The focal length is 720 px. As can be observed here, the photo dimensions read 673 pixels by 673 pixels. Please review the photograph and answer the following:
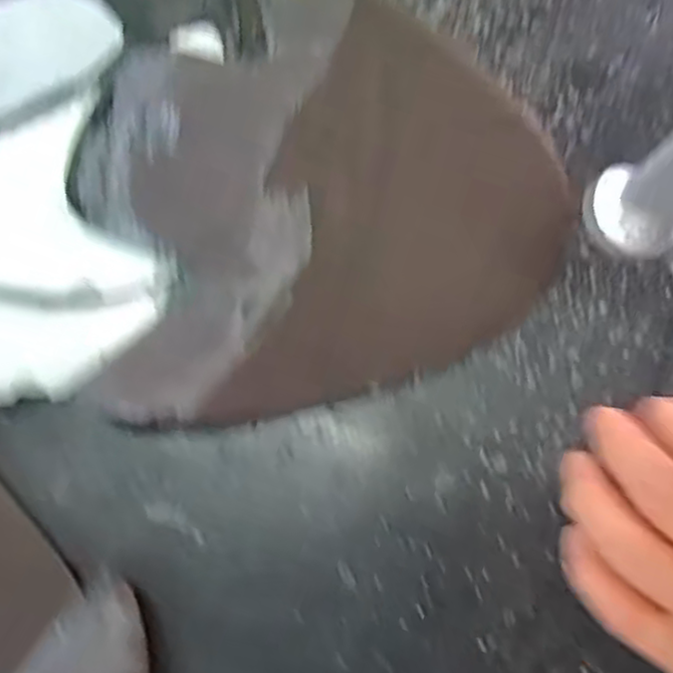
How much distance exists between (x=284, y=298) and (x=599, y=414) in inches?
4.81

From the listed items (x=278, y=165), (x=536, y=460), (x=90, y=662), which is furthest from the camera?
(x=278, y=165)

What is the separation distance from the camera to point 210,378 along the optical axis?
0.27 m

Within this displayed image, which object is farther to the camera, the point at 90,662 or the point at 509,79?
the point at 509,79

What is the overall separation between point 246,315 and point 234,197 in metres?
0.05

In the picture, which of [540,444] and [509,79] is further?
[509,79]

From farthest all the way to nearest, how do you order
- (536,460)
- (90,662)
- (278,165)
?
1. (278,165)
2. (536,460)
3. (90,662)

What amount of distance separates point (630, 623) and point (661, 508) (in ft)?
0.12

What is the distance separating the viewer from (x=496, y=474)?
25.9 centimetres

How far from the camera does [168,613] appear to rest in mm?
250

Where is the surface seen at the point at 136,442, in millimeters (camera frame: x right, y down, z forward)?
(-73, 39, 268)

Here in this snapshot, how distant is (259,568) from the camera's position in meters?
0.26

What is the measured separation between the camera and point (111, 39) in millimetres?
299

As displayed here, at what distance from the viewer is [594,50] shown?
0.995ft

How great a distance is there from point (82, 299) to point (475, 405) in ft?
0.50

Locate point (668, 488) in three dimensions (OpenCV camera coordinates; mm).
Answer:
(101, 46, 216)

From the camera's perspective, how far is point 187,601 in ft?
0.83

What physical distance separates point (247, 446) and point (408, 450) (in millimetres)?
60

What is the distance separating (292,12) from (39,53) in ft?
0.34

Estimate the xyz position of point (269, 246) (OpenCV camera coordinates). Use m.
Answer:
(-0.026, -0.035, 0.282)

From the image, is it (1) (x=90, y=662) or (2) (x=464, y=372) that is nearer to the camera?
(1) (x=90, y=662)

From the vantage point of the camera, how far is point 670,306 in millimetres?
272

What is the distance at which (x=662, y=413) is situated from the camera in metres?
0.24
